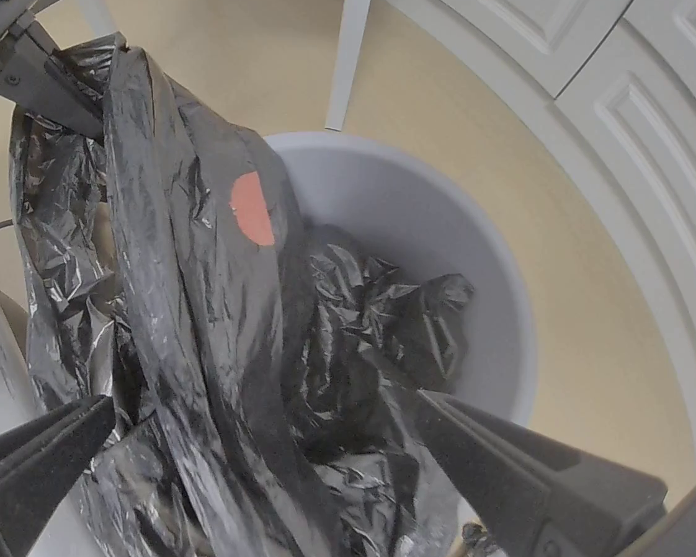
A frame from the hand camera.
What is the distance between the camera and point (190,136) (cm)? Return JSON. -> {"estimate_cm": 10.7}
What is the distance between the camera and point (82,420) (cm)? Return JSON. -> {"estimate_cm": 6.1}
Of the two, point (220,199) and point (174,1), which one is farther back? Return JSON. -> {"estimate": "point (174,1)"}
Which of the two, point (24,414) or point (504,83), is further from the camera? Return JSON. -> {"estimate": "point (504,83)"}
